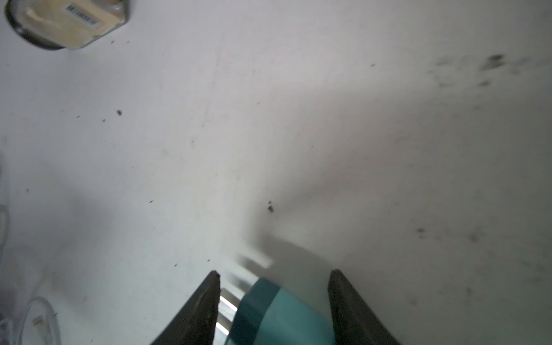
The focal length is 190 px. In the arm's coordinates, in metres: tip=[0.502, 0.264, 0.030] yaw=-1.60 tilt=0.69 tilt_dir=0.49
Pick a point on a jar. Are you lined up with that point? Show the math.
Jar: pixel (56, 24)
Spot straight below the gripper: (282, 269)
Gap right in the picture ≈ -0.193 m
Gap up in the picture ≈ 0.177 m
Picture right, in the arm's axes = (cos(yaw), sin(yaw)) = (cos(-1.60), sin(-1.60)) = (-0.029, -1.000)
Picture up, in the arm's axes = (-sin(yaw), cos(yaw)) = (1.000, -0.029)
Move = gap right × picture right + gap up × picture up = -0.193 × (-0.029, -1.000) + 0.177 × (1.000, -0.029) = (0.183, 0.188) m
New position = tip + move = (0.502, 0.264) + (0.183, 0.188) = (0.685, 0.452) m
Distance to move = √(0.183² + 0.188²) = 0.262 m
Lined up (within 0.02 m)? 0.262 ≥ 0.02, so no
